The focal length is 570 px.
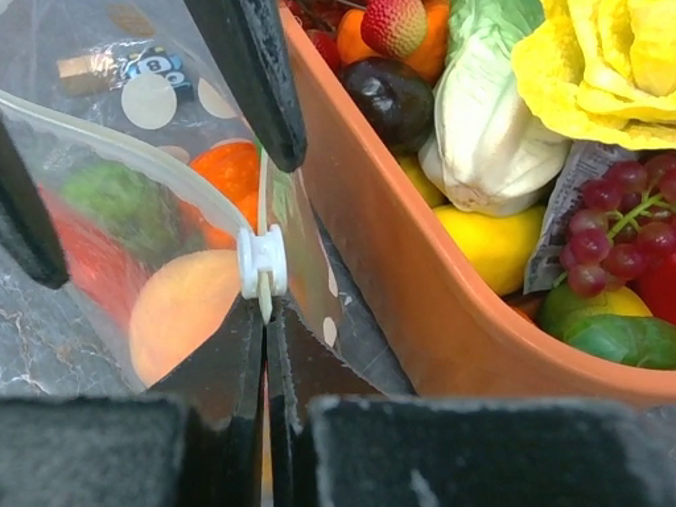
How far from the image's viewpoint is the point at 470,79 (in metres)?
0.318

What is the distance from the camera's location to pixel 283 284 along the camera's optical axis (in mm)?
120

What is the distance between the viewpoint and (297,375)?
0.087 m

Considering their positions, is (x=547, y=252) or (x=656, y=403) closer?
(x=656, y=403)

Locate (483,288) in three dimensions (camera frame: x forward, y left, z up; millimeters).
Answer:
(232, -56, -13)

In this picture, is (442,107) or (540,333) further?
(442,107)

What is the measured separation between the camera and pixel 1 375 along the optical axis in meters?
0.352

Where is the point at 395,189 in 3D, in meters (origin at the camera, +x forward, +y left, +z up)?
(0.257, -0.025, 0.029)

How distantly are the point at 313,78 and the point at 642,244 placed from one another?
0.191 m

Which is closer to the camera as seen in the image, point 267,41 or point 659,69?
point 267,41

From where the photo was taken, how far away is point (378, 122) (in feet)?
1.035

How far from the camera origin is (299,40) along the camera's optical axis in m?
0.309

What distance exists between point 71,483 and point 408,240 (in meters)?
0.249

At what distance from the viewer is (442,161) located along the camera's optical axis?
1.045 feet

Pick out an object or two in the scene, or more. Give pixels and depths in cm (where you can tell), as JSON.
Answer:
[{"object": "tub", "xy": [402, 308], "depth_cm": 32.4}, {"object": "slider", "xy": [260, 262], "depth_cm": 11.9}, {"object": "zipper", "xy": [111, 136]}]

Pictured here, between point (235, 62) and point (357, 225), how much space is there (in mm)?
243

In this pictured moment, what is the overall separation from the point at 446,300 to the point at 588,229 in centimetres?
10.9

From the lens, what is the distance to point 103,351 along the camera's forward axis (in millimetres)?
370
